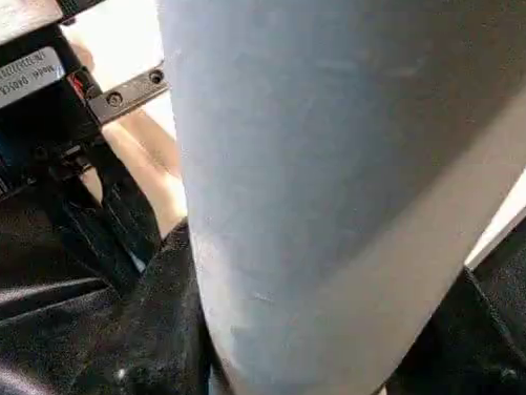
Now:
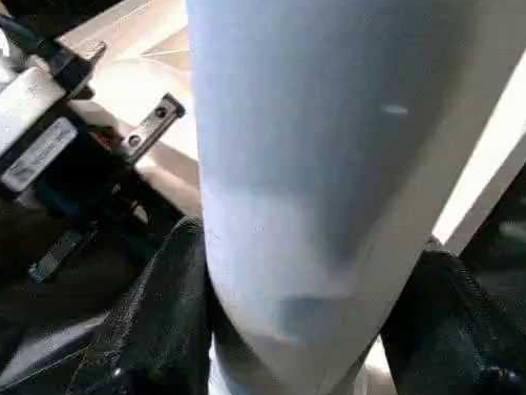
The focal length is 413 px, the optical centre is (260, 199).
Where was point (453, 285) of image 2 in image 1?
on the gripper
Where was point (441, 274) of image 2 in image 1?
on the gripper
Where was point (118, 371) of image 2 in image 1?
on the gripper
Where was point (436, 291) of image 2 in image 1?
on the gripper
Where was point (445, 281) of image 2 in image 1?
on the gripper
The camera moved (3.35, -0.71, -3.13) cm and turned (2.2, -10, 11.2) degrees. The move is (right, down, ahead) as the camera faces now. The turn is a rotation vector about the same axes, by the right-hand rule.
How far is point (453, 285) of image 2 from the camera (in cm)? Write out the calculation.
Match in image 1: it moves with the camera, so can't triangulate
Depth: about 7.0 cm
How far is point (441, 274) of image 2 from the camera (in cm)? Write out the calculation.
Match in image 1: it moves with the camera, so can't triangulate
Depth: about 7.3 cm
